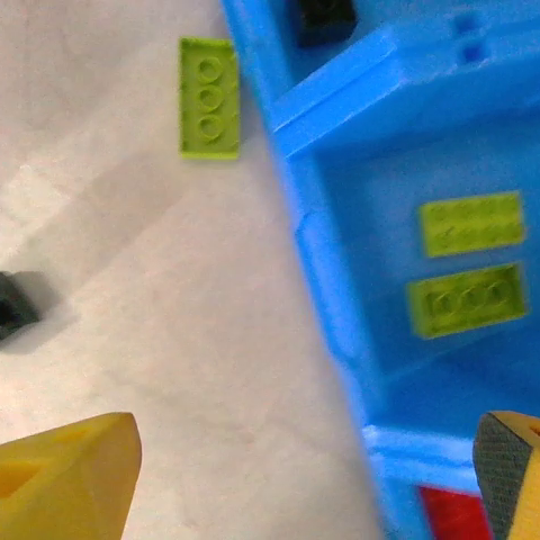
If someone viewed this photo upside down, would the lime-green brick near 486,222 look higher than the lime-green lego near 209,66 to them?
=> yes
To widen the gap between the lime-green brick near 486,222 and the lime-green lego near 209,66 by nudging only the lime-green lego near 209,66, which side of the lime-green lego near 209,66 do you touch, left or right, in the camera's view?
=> right
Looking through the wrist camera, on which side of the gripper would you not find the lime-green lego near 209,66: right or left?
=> right
